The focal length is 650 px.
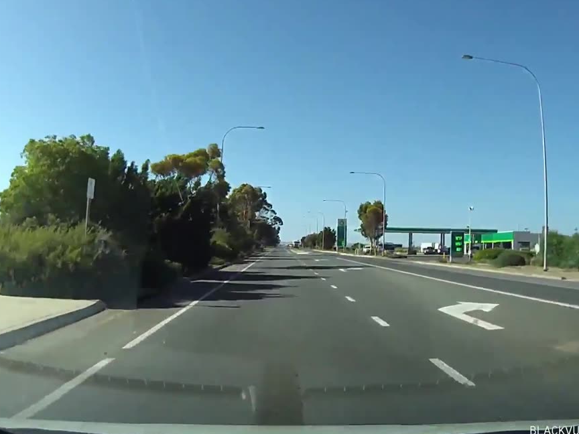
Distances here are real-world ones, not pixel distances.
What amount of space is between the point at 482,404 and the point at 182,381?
3528mm

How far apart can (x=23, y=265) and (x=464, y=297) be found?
13.5 m

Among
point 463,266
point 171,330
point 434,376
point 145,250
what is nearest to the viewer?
point 434,376

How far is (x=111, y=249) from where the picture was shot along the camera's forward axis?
66.4 feet

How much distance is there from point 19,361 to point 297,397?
4.40 metres

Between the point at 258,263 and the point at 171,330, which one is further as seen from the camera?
the point at 258,263

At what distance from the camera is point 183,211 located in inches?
1307

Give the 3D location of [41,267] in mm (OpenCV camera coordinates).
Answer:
(-7021, 1431, 18211)

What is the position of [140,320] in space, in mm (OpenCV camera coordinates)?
(-3368, 2337, 14594)

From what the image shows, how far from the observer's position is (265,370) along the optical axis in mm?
8738

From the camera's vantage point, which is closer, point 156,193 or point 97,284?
point 97,284

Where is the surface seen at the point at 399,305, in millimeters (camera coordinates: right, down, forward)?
(3098, 2495, 18417)

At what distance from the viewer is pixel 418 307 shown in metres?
17.8

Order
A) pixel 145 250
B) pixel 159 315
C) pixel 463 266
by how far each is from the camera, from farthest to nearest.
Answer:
pixel 463 266, pixel 145 250, pixel 159 315

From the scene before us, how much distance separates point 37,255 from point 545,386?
14.6m

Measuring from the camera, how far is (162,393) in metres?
7.34

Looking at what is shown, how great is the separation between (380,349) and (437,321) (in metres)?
4.33

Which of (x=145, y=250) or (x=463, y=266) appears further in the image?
(x=463, y=266)

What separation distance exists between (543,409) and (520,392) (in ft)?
2.86

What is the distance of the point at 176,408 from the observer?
6590 mm

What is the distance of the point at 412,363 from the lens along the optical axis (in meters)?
9.23

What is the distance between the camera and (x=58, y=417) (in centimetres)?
615

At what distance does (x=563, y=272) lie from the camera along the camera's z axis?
43443 mm
